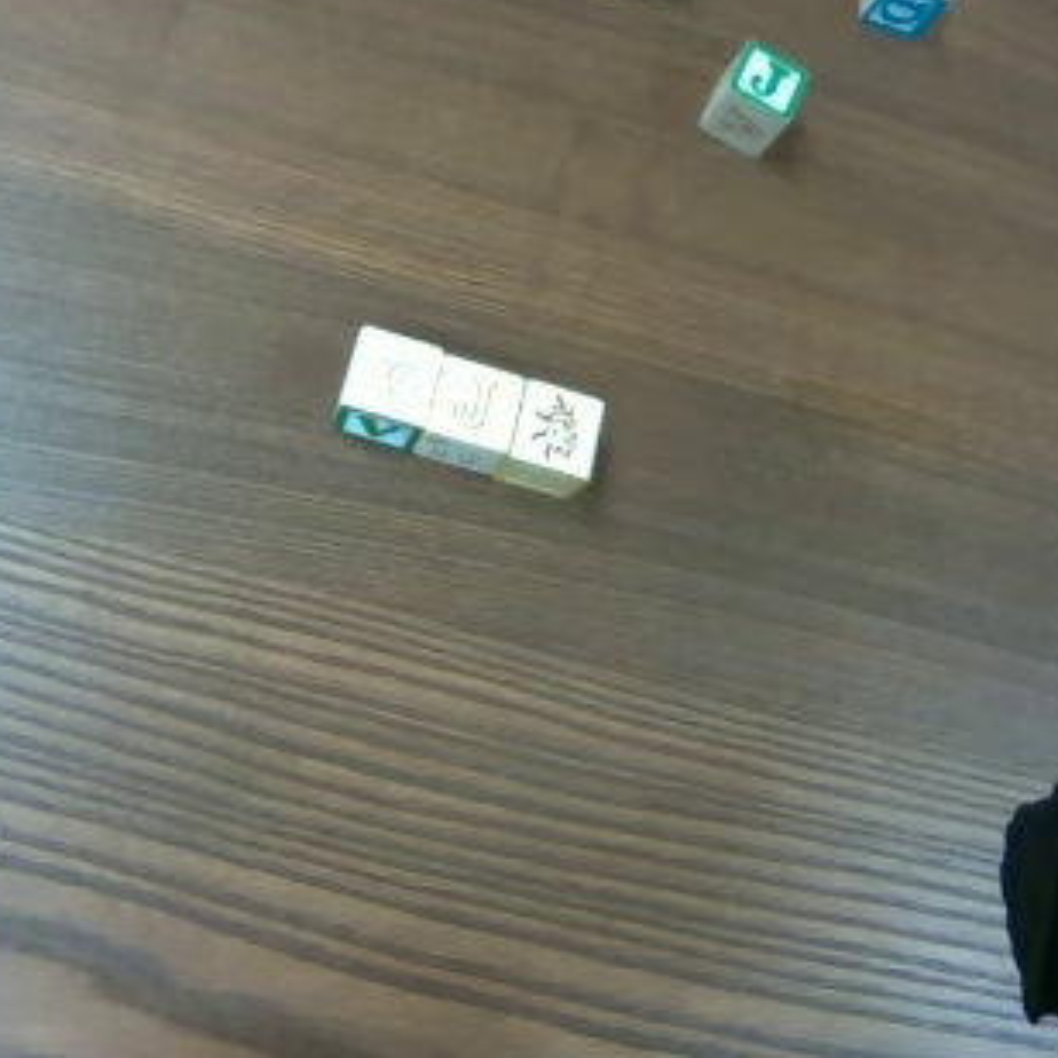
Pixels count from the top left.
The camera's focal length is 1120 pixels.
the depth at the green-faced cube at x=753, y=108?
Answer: 459 mm or so.
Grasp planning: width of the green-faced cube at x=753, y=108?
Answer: 34 mm wide.
